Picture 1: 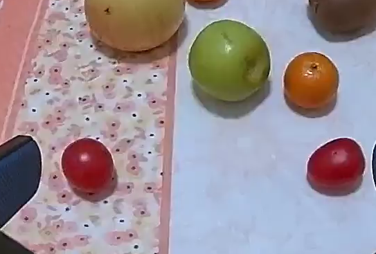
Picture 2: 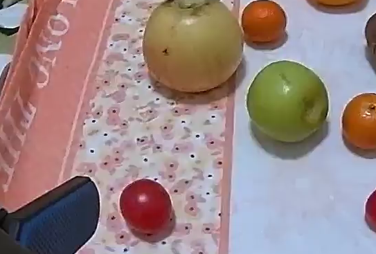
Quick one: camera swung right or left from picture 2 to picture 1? right
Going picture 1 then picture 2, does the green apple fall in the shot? yes
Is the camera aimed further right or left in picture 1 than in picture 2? right
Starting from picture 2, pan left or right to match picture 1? right
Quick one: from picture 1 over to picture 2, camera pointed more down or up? up
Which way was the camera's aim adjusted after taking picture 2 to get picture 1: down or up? down
